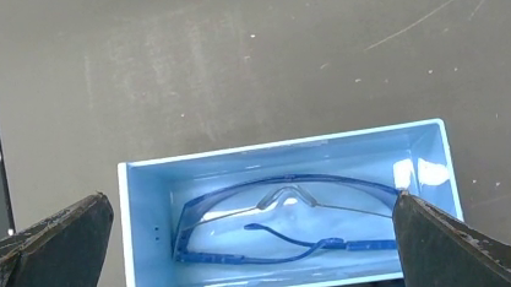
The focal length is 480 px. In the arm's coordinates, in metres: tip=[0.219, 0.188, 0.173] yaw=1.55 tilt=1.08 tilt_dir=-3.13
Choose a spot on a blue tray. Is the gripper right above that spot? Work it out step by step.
Blue tray: at (403, 157)
Where the gripper would land: (268, 225)
Gap right in the image ≈ 0.084 m
Gap up in the image ≈ 0.043 m
Image right, in the arm's axes = (cos(yaw), sin(yaw)) = (cos(1.55), sin(1.55)) = (0.021, 1.000)
Image up, in the arm's axes = (-sin(yaw), cos(yaw)) = (-1.000, 0.021)
Move = gap right · image right + gap up · image up = 0.084 · (0.021, 1.000) + 0.043 · (-1.000, 0.021) = (-0.041, 0.085) m
Goal = tip + move = (0.219, 0.188) + (-0.041, 0.085) = (0.178, 0.273) m
Length of the move = √((-0.041)² + 0.085²) = 0.094 m
Lined up (within 0.02 m)? 0.094 ≥ 0.02, so no
